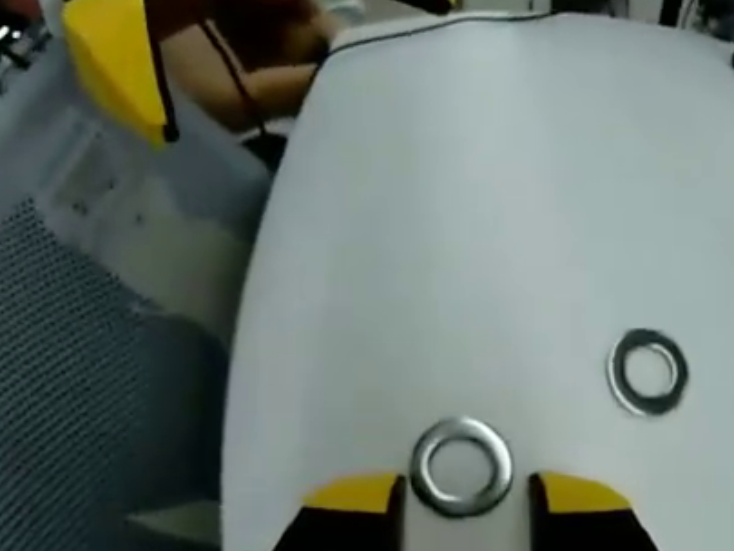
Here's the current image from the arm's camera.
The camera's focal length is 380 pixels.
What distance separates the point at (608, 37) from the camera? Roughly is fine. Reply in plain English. Approximately 27 centimetres.
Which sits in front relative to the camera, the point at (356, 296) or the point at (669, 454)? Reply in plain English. Looks like the point at (669, 454).
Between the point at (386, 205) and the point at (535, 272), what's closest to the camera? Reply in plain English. The point at (535, 272) is closer to the camera.
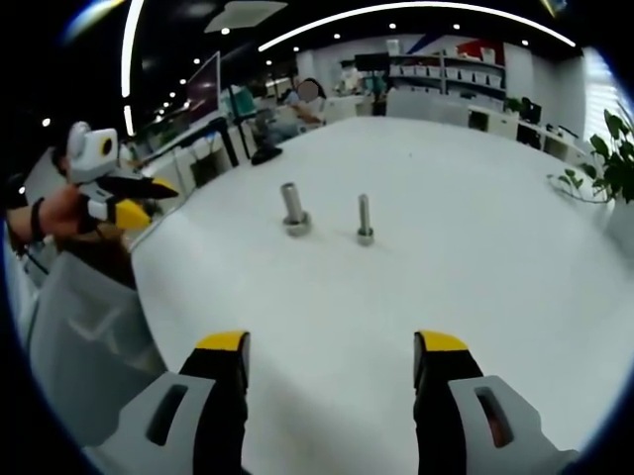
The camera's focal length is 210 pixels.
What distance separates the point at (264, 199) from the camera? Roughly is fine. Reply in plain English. Approximately 38 centimetres.
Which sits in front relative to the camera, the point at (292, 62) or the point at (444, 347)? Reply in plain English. Looks like the point at (444, 347).
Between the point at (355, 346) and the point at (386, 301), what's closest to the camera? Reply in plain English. The point at (355, 346) is closer to the camera.
